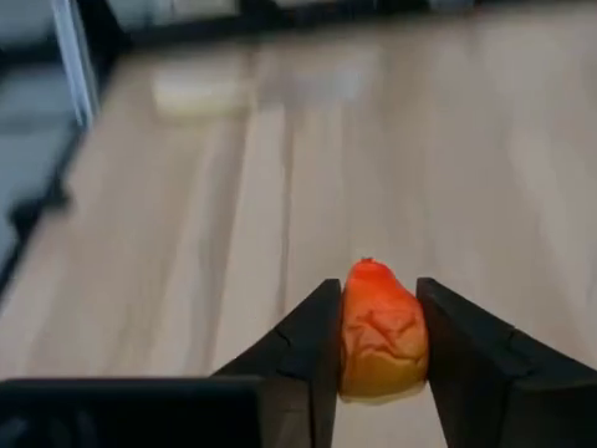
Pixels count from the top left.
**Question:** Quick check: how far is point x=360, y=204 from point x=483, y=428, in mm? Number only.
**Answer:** 263

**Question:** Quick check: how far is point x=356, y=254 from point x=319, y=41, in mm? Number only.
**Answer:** 298

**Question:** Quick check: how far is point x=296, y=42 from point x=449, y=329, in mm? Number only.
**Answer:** 470

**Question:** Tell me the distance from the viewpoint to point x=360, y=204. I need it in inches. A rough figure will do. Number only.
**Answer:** 13

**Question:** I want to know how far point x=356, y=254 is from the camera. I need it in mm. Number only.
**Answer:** 295

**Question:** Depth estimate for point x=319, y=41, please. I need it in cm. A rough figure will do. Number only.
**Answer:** 47

